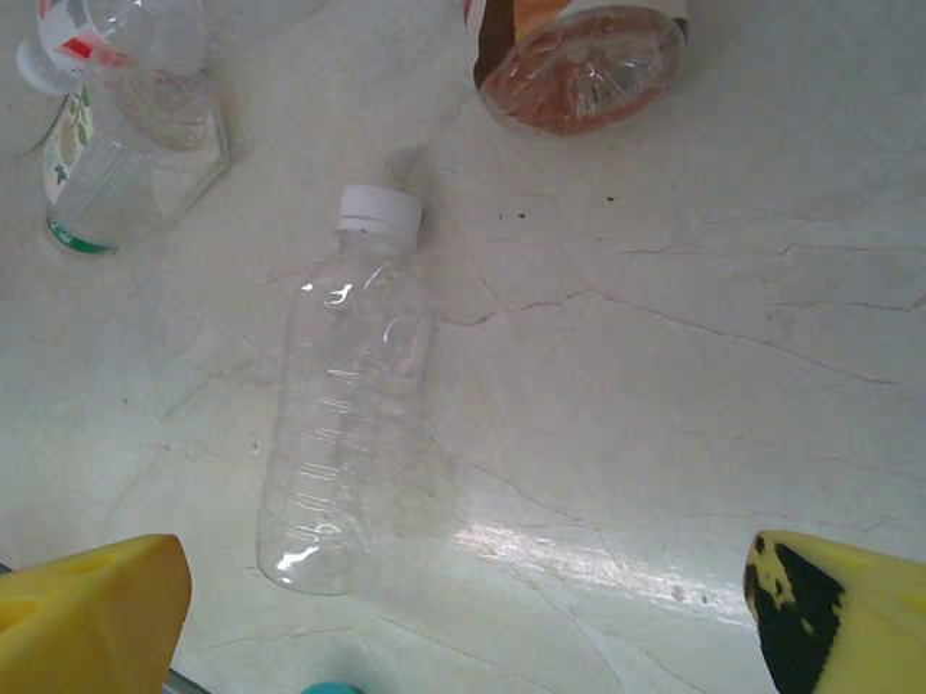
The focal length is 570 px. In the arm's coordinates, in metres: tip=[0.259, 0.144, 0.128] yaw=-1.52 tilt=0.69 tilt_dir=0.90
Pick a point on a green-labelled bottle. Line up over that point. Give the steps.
Green-labelled bottle: pixel (94, 180)
Spot straight below the gripper: (647, 442)
Offset right in the picture ≈ -0.239 m
Offset up in the picture ≈ 0.113 m
Picture right, in the arm's axes = (cos(yaw), sin(yaw)) = (cos(-1.52), sin(-1.52)) = (0.051, -0.999)
Picture up, in the arm's axes = (-sin(yaw), cos(yaw)) = (0.999, 0.051)
Move = offset right · picture right + offset up · picture up = -0.239 · (0.051, -0.999) + 0.113 · (0.999, 0.051) = (0.101, 0.245) m
Target = tip + move = (0.259, 0.144) + (0.101, 0.245) = (0.360, 0.389) m
Length of the move = √(0.101² + 0.245²) = 0.265 m
Already lined up (within 0.02 m)? 0.265 ≥ 0.02, so no
